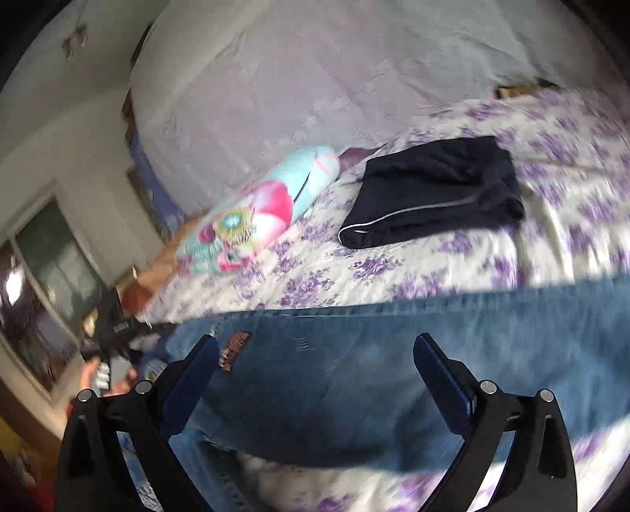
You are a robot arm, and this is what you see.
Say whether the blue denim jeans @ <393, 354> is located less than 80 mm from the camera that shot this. no
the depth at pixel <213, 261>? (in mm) 500
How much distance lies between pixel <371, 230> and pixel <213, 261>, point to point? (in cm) 35.0
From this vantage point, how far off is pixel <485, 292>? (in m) 0.153
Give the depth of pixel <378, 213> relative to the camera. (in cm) 32.4
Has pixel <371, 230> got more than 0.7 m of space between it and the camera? no
